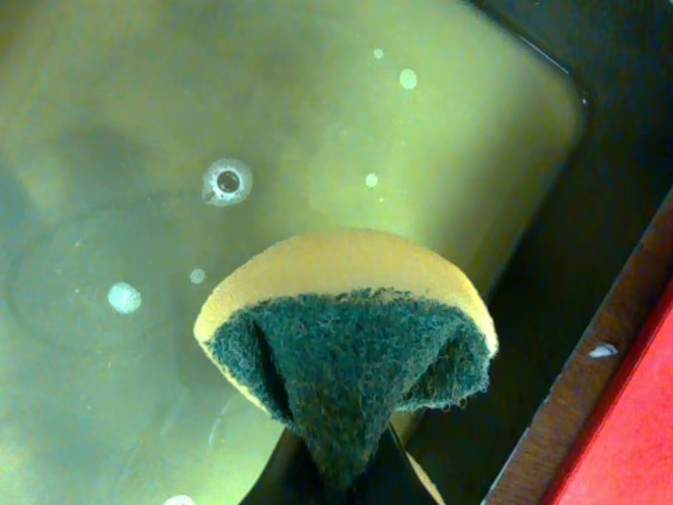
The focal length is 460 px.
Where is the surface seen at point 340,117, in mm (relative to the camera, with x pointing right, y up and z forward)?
(1, 42, 140)

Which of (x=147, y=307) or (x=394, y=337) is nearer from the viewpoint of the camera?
(x=394, y=337)

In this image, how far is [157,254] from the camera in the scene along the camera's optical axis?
0.447ft

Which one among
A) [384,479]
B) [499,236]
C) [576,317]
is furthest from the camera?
[499,236]

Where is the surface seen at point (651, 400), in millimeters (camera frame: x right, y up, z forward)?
(121, -57, 171)

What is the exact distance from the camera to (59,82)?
4.99 inches

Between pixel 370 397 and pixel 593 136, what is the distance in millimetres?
126

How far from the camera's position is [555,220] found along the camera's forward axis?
14.4 centimetres

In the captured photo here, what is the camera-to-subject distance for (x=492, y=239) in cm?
15.3

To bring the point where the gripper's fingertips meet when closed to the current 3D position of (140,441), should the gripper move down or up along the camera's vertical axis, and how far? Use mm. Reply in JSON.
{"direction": "down", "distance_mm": 25}

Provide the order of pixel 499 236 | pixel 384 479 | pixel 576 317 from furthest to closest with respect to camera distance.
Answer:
pixel 499 236, pixel 576 317, pixel 384 479

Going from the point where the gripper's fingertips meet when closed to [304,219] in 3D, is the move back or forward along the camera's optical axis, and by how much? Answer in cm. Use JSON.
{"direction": "forward", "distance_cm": 4.7}

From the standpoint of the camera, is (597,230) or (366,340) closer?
(366,340)

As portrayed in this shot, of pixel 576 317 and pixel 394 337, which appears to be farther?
pixel 576 317

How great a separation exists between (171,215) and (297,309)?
0.082 m

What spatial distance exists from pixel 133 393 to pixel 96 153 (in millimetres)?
73

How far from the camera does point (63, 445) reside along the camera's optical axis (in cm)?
13.8

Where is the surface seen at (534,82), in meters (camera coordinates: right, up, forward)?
(0.066, 0.056, 0.149)

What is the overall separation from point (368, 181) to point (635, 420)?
0.456ft

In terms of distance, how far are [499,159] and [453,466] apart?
0.097 metres

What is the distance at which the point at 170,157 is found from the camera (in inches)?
5.27

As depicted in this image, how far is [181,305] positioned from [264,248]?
0.030 metres

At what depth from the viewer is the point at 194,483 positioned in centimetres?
14.6

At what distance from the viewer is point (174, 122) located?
0.133 m

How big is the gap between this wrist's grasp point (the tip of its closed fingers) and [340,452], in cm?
2.8

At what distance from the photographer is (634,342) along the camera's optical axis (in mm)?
167

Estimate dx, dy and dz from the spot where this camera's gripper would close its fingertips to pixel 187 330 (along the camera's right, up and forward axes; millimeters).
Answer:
(-46, 10, 45)
